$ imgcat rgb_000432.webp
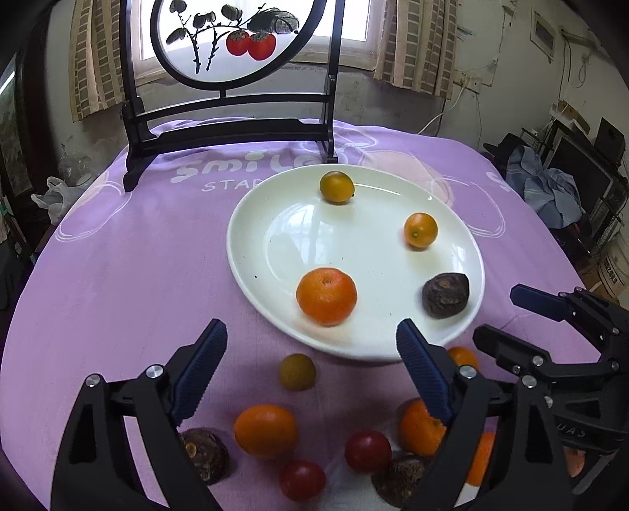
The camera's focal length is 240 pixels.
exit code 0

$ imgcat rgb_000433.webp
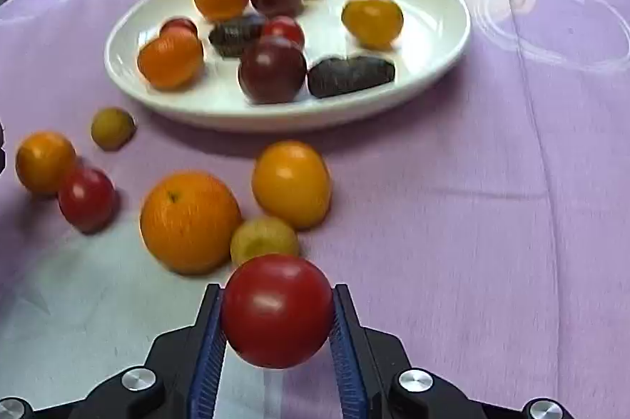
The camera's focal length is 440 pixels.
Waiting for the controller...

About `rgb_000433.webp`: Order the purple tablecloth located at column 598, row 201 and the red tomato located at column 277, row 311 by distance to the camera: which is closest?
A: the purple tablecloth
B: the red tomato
B

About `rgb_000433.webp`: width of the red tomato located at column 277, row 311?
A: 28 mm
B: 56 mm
A

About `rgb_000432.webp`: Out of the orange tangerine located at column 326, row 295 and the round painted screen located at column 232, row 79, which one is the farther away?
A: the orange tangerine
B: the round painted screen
B

